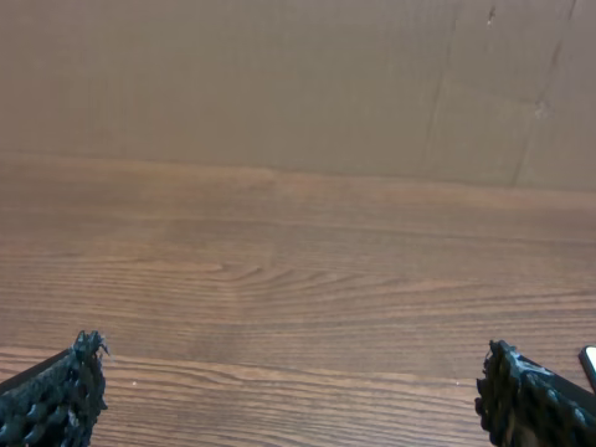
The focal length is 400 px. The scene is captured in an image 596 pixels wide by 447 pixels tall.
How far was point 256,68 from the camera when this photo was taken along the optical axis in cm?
55.8

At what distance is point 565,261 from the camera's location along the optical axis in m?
0.443

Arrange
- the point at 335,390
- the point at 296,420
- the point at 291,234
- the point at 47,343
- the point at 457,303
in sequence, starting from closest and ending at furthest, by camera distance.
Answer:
1. the point at 296,420
2. the point at 335,390
3. the point at 47,343
4. the point at 457,303
5. the point at 291,234

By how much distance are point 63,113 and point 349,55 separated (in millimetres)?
430

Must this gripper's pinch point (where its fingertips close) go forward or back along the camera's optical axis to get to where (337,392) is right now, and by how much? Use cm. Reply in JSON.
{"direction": "forward", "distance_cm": 18.9}

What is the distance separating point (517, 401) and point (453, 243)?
0.404m

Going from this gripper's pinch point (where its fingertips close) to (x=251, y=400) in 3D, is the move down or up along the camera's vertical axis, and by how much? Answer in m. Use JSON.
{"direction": "down", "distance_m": 0.088}

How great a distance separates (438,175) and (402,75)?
16.3cm

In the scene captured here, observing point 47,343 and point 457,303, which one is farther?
point 457,303

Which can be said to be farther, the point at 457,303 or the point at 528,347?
the point at 457,303

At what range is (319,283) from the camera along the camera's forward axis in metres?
0.389

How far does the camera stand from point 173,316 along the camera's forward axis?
0.341 metres

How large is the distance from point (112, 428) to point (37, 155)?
0.524 m

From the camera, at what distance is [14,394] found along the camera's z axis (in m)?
0.066

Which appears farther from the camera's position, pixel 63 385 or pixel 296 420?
pixel 296 420

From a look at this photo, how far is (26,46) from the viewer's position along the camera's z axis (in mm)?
558

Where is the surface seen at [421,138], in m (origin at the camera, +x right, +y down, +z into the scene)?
(0.182, -0.125, 0.594)

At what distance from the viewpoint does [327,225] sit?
19.18 inches

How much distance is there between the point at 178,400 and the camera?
0.272 meters

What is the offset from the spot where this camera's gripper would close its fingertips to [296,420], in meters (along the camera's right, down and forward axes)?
(0.000, 0.096, 0.169)

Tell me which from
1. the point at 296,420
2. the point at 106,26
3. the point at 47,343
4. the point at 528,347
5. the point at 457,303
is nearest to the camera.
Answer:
the point at 296,420

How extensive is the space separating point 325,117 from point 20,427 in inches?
21.95

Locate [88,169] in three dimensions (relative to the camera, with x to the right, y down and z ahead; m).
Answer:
(-0.308, -0.080, 0.591)

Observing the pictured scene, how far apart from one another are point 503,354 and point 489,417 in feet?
0.057

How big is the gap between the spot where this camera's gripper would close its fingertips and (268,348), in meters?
0.231

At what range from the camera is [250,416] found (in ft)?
0.868

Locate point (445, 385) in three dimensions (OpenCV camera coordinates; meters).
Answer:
(0.108, 0.119, 0.294)
